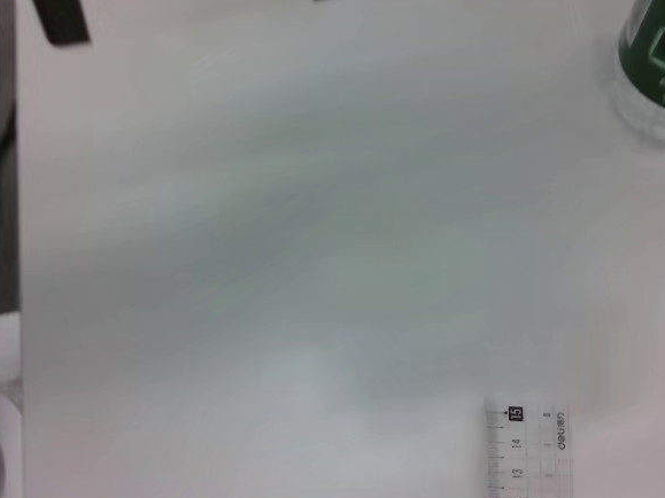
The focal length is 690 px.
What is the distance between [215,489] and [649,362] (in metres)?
0.170

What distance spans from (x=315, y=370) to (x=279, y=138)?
10.5 cm

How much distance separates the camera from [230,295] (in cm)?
28.8

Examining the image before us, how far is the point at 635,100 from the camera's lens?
0.943 ft

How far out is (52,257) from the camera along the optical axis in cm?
30.3

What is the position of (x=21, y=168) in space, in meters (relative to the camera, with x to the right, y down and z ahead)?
(-0.141, -0.037, 0.320)

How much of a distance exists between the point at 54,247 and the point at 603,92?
0.247 metres

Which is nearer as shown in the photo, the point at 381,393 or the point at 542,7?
the point at 381,393

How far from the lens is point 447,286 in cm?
28.0

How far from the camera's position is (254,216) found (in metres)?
0.299

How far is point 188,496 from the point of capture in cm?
26.5

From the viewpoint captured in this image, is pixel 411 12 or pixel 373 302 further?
pixel 411 12

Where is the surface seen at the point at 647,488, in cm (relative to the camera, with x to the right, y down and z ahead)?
(11.2, 8.5, 24.8)

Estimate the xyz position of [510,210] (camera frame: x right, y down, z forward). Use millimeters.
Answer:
(74, -16, 288)

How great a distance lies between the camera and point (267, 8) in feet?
1.098

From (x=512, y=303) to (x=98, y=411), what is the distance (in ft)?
0.555

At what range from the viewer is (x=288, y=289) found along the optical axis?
0.286 meters

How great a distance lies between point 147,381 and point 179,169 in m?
0.093

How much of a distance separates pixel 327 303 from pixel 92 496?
11.5 centimetres

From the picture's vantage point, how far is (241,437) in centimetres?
26.9

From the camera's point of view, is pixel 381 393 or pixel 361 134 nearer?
pixel 381 393
